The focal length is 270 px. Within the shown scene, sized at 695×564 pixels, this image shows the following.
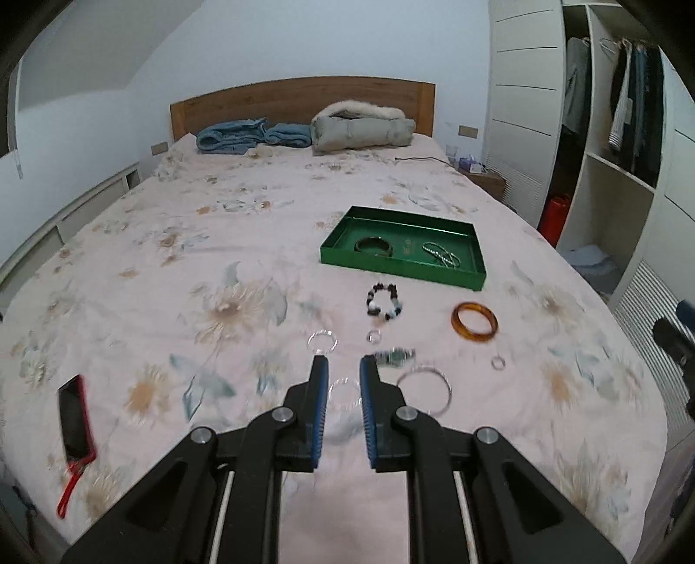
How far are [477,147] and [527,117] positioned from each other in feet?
1.95

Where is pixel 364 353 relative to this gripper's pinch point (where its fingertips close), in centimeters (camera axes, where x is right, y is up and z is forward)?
(2.6, -4.3, 20.4)

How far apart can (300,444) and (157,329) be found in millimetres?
399

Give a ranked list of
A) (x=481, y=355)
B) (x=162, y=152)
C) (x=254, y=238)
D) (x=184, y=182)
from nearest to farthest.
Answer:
(x=481, y=355) → (x=254, y=238) → (x=184, y=182) → (x=162, y=152)

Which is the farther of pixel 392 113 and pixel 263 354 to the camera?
pixel 392 113

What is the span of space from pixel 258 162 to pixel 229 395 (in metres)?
1.23

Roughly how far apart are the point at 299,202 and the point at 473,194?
63.0 cm

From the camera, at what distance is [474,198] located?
0.82 m

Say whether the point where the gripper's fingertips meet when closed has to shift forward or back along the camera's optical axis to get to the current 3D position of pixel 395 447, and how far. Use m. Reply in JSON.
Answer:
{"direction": "back", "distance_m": 0.063}

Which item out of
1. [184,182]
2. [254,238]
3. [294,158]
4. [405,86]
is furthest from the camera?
[405,86]

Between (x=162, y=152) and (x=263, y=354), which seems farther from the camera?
(x=162, y=152)

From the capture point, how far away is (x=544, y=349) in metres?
0.32

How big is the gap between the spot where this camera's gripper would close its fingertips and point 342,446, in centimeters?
16.3

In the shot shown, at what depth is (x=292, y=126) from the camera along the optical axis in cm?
130.1

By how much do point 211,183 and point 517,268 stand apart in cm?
112.1

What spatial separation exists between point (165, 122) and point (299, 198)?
1.69 m

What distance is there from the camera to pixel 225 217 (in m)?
0.66

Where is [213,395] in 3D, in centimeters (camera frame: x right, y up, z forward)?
(-15.6, -12.3, 27.4)

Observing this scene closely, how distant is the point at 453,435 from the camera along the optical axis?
0.234 feet

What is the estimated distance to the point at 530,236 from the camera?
1.972 feet

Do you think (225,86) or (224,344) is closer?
(224,344)

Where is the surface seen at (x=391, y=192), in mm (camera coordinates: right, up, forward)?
(148, 313, 790)

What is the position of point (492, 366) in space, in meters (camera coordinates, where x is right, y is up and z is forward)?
(0.199, -0.099, 0.309)

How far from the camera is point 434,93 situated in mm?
1367

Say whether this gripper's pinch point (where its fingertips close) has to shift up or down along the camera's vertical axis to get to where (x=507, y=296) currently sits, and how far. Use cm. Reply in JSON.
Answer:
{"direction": "up", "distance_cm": 2.7}

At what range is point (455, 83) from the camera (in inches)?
52.73

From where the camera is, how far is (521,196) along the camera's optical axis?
136.9 cm
